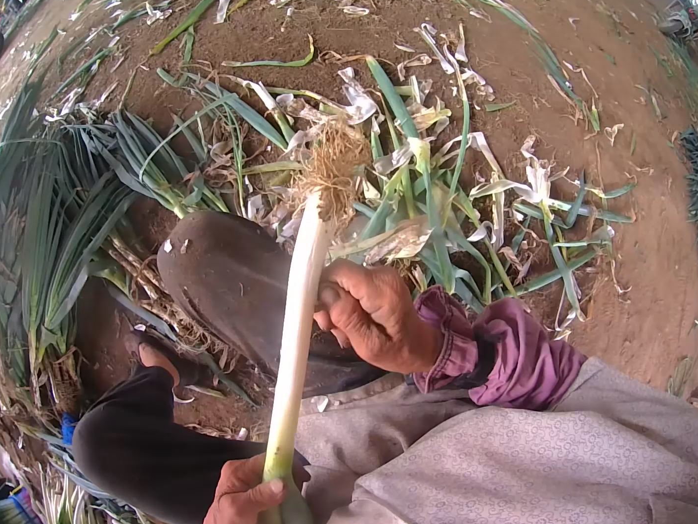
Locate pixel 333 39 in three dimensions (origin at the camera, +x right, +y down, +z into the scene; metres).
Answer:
(-0.063, -0.674, 0.744)

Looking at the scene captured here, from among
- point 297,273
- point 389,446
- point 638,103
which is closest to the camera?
point 297,273

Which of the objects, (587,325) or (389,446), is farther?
(587,325)

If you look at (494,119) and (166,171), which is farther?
(494,119)

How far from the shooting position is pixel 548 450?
16.2 centimetres

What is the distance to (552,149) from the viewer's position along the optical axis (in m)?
0.749

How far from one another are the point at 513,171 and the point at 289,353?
0.797m

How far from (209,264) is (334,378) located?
172 mm

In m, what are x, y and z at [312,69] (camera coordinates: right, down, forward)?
(-0.114, -0.539, 0.732)

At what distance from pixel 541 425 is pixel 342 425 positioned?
0.628 ft

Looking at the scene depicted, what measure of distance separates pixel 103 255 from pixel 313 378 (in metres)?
0.715

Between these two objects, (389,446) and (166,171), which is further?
(166,171)

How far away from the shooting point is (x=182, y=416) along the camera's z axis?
2.115 feet

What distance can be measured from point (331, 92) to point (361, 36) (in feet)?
0.826

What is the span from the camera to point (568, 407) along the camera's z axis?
0.213m

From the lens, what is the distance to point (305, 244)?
20.1cm

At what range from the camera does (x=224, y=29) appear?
754 mm

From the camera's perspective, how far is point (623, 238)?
2.594ft

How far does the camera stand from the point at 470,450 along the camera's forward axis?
196mm

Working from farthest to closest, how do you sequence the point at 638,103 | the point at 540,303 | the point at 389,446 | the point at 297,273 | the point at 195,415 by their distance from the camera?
the point at 638,103
the point at 540,303
the point at 195,415
the point at 389,446
the point at 297,273

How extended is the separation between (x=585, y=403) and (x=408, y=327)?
0.200 metres

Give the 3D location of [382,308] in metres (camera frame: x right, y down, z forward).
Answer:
(0.023, 0.032, 0.204)

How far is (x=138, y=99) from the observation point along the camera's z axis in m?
0.707
